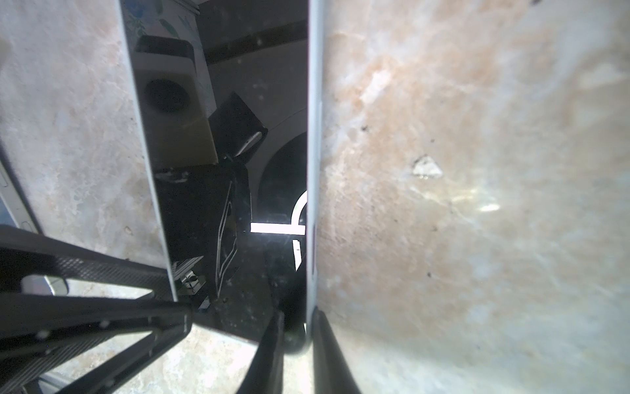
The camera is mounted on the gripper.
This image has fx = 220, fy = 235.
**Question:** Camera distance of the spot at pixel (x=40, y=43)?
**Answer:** 4 inches

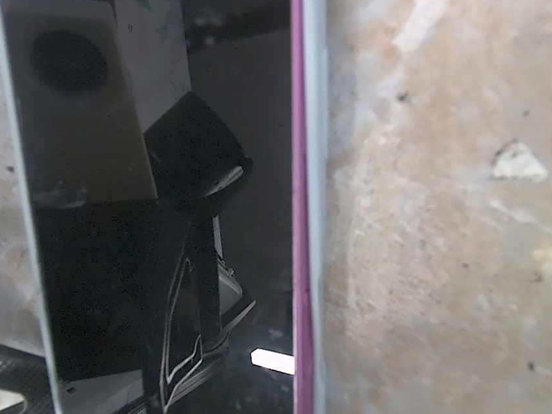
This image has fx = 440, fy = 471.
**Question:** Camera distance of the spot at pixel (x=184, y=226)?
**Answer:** 4 inches

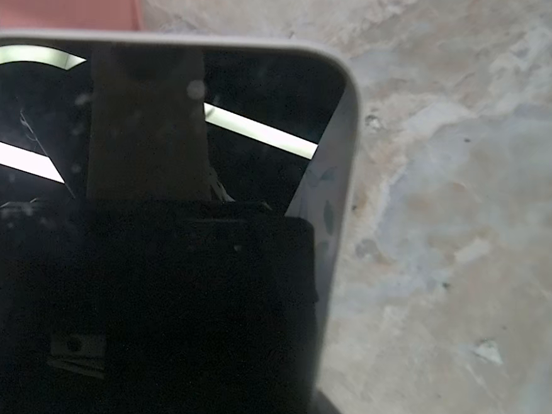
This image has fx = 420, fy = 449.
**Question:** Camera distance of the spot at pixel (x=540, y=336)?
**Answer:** 6 inches

